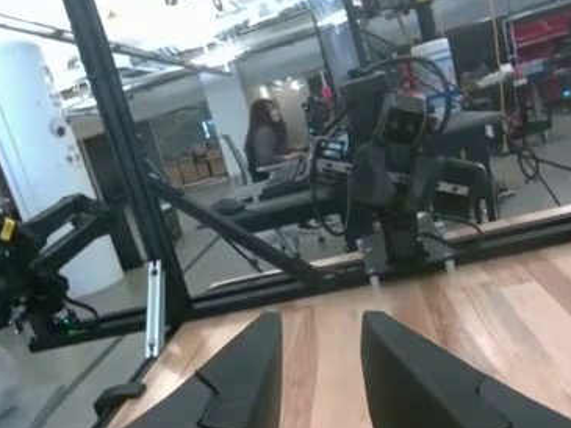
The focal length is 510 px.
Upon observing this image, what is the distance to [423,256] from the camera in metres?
0.73

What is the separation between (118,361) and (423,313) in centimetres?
43.7

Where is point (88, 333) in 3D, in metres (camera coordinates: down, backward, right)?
(0.201, -0.833, -0.331)

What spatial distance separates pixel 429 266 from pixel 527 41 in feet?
14.72

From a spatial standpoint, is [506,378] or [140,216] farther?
[140,216]

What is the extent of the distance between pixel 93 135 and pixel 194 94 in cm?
107.6

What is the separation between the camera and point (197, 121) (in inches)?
201.12

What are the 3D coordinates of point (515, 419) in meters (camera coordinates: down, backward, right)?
(0.025, -0.061, 0.028)

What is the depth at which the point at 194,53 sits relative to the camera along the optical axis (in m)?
5.05

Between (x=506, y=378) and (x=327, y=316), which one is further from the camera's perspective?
(x=327, y=316)

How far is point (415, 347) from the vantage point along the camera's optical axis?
0.09 m

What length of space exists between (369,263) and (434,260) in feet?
0.32

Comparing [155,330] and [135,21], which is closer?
[155,330]

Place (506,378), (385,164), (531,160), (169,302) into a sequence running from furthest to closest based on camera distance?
(531,160)
(169,302)
(385,164)
(506,378)

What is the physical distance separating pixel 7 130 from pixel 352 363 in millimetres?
4220

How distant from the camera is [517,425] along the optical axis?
0.06m

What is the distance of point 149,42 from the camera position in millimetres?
4997

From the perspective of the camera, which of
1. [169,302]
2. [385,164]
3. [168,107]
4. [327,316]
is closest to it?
[385,164]

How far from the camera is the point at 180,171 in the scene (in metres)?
5.12

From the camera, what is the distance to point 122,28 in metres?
4.96

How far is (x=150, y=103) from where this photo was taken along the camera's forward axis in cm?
507.0

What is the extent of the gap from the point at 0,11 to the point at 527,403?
4883 mm

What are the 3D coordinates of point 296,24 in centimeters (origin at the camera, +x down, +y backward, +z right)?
(-184.7, -506.2, 10.3)
